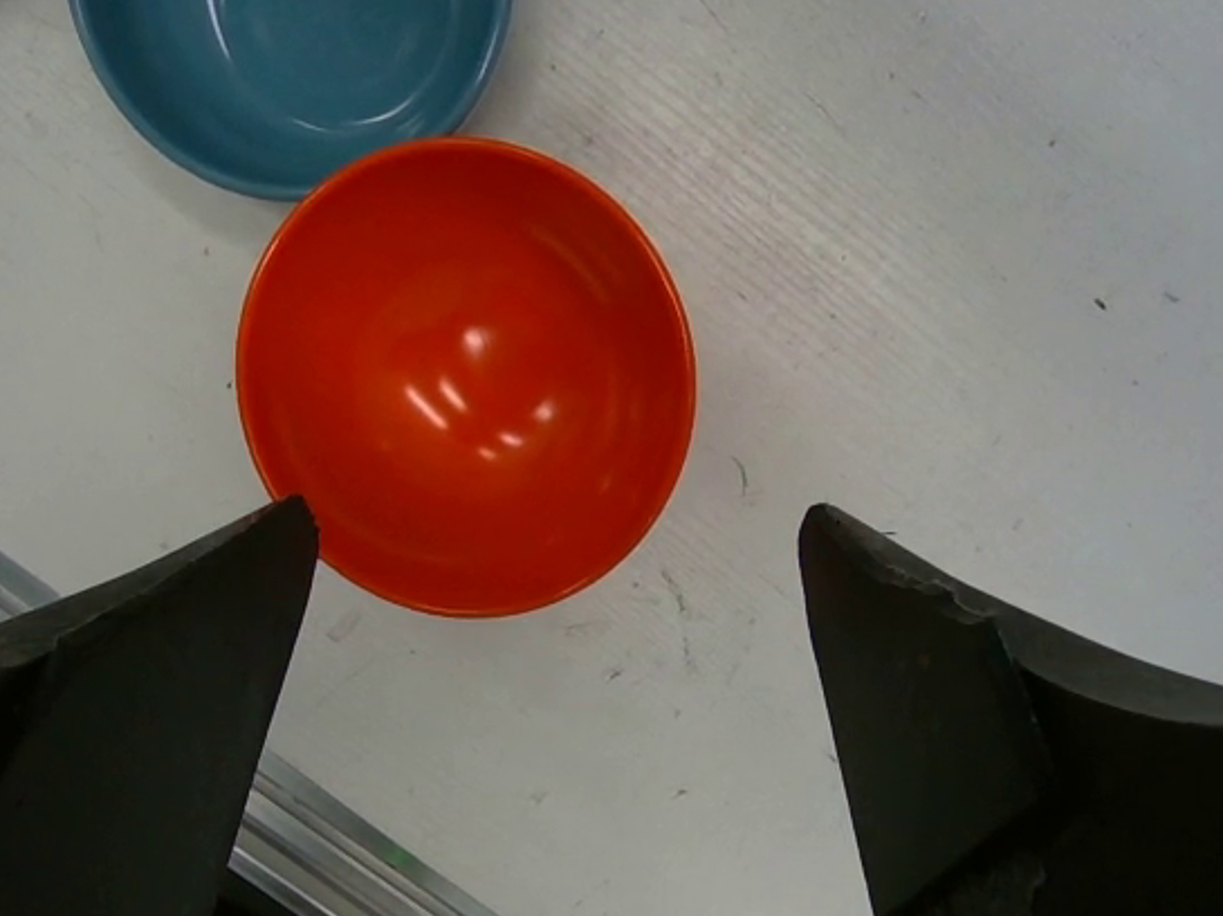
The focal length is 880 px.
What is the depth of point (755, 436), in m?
0.285
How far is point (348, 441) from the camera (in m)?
0.241
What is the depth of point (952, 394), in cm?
27.8
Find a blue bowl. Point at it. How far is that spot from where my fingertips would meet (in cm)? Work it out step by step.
Where the fingertips would meet: at (554, 526), depth ~ 14.9 cm
Blue bowl: at (283, 28), depth ~ 25.9 cm
Ahead = object depth - fingertip depth = 25.9 - 14.9 = 11.0 cm
Right of the fingertips ~ -8.5 cm
Down from the fingertips ~ -13.5 cm
Distance = sqrt(ahead**2 + right**2 + down**2) = sqrt(11.0**2 + (-8.5)**2 + (-13.5)**2) = 19.4 cm
